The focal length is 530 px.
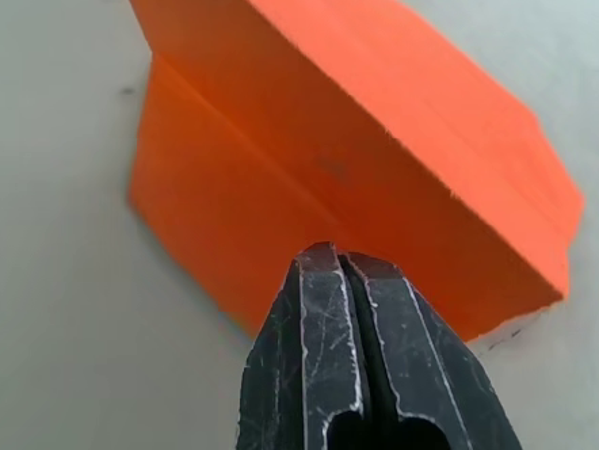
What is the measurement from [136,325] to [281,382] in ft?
0.185

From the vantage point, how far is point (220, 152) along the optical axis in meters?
0.115

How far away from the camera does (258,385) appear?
0.064m

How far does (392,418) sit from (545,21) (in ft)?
0.571

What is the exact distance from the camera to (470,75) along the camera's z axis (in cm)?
15.7

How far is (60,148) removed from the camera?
0.121 m

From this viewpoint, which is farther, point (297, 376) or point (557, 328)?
point (557, 328)

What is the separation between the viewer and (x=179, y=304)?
0.113 m

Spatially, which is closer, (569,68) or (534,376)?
(534,376)

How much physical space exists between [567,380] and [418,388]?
0.082 metres

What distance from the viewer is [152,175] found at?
11.8 centimetres

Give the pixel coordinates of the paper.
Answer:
[332, 107]

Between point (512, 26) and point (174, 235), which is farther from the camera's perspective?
point (512, 26)

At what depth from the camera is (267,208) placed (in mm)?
112

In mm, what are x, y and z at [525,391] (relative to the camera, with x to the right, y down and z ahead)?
(51, 38, 120)

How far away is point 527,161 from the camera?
0.145 meters

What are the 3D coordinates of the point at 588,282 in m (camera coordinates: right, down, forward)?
(0.076, 0.015, 0.139)
